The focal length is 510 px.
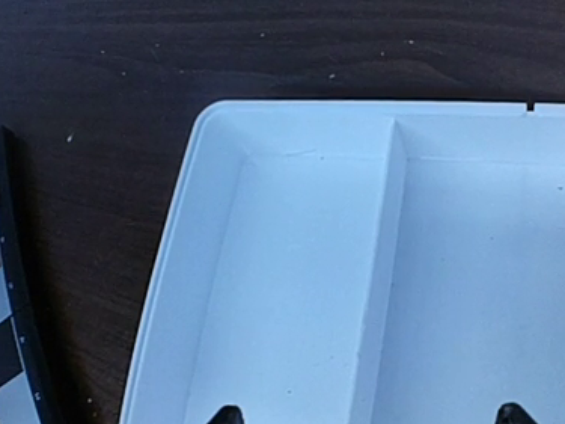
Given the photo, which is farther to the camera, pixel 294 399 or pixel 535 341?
pixel 294 399

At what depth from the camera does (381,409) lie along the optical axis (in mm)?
180

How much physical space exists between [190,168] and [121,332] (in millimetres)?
91

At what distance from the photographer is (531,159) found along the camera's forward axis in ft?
0.62

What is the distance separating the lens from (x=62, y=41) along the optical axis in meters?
0.35

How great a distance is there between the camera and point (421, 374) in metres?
0.18

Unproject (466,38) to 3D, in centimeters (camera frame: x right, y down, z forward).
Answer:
(9.0, -8.5, 23.1)

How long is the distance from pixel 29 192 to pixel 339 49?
8.28 inches

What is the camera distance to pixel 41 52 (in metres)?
0.36

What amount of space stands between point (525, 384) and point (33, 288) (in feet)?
0.79

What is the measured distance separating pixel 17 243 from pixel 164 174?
3.85 inches

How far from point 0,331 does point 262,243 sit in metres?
0.16

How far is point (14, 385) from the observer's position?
9.05 inches

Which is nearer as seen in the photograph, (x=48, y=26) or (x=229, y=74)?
(x=229, y=74)

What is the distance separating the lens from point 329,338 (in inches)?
7.83

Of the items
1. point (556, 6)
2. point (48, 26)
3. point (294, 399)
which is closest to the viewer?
point (294, 399)

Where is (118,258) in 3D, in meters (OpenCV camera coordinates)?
(-0.085, 0.025, 0.255)

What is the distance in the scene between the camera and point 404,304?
7.54 inches

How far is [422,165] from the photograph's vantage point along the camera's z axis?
0.21 metres

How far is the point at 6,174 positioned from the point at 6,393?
134mm

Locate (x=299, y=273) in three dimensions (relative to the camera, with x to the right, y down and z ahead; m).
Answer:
(0.007, 0.026, 0.213)

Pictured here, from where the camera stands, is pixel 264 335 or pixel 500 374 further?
pixel 264 335

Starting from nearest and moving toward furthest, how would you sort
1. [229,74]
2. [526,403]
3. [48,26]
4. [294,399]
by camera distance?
[526,403] < [294,399] < [229,74] < [48,26]
